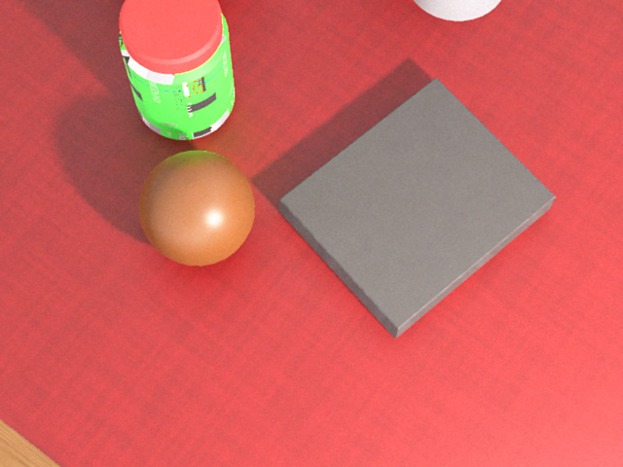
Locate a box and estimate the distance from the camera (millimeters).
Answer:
[416, 206], 680 millimeters

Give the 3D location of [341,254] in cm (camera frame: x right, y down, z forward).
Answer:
(1.7, 1.2, 66.9)

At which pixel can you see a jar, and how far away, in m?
(178, 64), 0.629 m

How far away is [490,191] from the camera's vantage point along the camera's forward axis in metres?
0.684

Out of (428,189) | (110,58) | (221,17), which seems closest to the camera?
(221,17)

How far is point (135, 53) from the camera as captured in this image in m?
0.630

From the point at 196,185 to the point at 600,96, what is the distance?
0.272m

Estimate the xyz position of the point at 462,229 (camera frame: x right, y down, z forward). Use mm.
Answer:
(89, -3, 675)

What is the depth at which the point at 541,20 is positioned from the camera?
751 mm

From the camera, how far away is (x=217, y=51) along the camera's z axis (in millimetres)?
648

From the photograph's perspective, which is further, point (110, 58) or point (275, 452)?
point (110, 58)

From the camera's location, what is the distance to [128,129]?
2.359ft

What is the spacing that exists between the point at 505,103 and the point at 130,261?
0.835 ft

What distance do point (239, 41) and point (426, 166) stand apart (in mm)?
152

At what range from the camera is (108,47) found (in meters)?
0.740

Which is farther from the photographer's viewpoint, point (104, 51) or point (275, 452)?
point (104, 51)

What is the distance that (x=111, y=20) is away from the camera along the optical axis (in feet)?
2.450

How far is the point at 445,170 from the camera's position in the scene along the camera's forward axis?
68.8 cm

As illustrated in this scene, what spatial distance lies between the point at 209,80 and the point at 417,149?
0.132m
